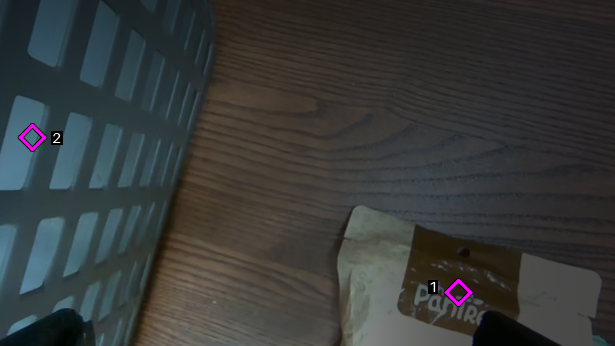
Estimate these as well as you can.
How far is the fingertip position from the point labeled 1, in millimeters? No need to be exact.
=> It's 185 millimetres.
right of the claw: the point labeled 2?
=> no
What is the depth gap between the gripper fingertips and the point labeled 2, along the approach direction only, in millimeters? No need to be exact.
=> Around 39 millimetres forward.
